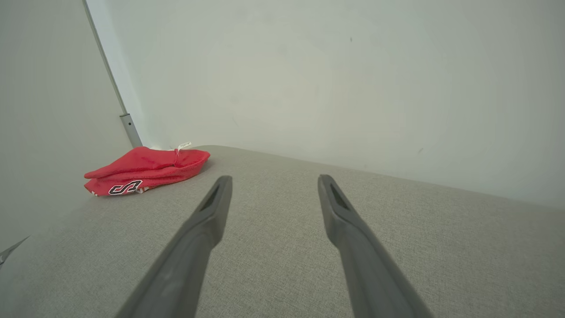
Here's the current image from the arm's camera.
1. Are the camera and the garment @ (145, 170) separated by more than 0.3m?
yes
2. Tell me the distance from the viewpoint to the surface at (100, 176). Report lengths in meters.
0.409m
3. What depth does the camera see the surface at (73, 244) at? Report lengths in meters.
0.318m
